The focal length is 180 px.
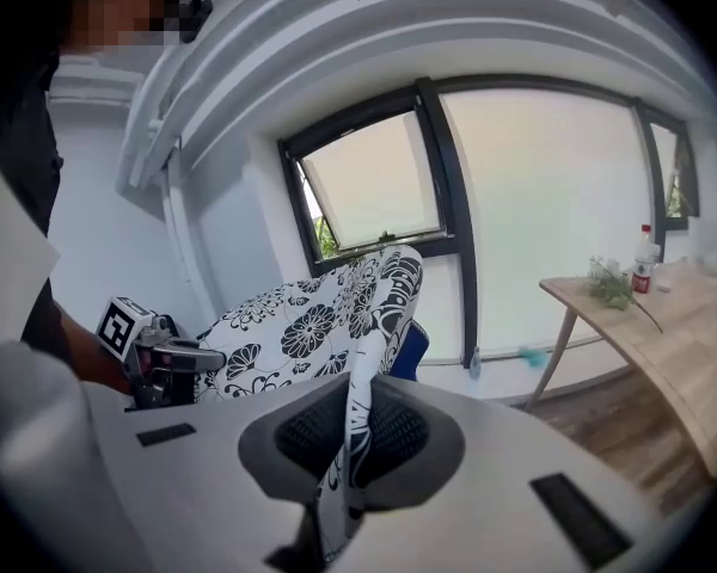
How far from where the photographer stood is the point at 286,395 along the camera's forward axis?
0.074 metres

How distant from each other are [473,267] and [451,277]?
0.106 m

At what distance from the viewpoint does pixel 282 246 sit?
0.799 m

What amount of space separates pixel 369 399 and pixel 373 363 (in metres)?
0.020

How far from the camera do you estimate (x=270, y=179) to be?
0.756 m

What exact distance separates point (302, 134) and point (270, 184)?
1.207 feet

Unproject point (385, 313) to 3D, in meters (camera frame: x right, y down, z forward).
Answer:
(0.017, 0.017, 0.110)

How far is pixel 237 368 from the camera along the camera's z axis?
0.706 ft

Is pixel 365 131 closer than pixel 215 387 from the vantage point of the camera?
No

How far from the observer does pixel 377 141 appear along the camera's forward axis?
0.721 m

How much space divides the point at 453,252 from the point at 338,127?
0.844 metres

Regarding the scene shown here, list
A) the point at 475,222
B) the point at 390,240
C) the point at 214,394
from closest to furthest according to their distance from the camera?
the point at 214,394, the point at 475,222, the point at 390,240

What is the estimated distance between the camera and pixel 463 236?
0.656m

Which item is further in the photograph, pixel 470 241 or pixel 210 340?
pixel 470 241

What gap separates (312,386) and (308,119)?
3.897 feet

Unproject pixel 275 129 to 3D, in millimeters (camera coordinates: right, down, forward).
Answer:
(-451, -841, 729)

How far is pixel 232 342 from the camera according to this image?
0.789ft

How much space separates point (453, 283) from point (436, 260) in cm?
12.8

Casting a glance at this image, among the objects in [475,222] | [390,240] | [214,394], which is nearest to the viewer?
[214,394]

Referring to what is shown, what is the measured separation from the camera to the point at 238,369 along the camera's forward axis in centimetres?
21.4

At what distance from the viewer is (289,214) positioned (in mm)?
842

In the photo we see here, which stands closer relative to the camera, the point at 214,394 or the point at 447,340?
the point at 214,394

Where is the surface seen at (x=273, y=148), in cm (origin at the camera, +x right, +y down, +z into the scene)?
(-45.8, -73.0, 76.2)
